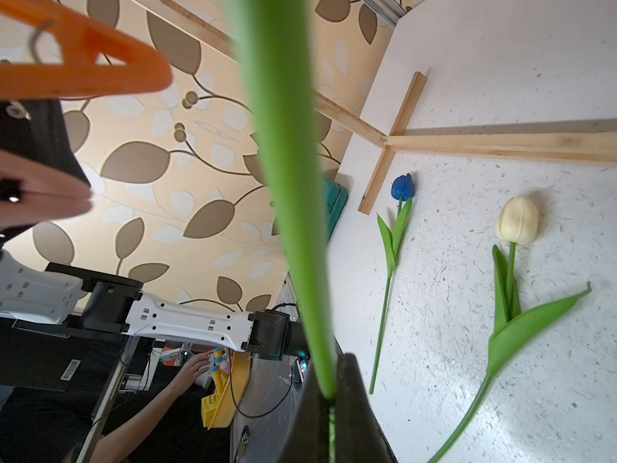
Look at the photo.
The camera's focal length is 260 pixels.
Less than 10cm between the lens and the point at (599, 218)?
No.
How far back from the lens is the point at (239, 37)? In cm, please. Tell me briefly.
The estimated depth of the point at (239, 37) from the camera is 3.8cm.
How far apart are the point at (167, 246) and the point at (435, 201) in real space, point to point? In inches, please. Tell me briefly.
Measured point to point, the point at (167, 246) and the point at (435, 201) are 27.2in apart.
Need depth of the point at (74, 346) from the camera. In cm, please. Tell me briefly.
The point at (74, 346) appears at a camera distance of 79.0cm.
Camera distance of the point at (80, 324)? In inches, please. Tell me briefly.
From where the picture was taken, the point at (80, 324) is about 17.6in away.
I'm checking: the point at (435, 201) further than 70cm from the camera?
No.
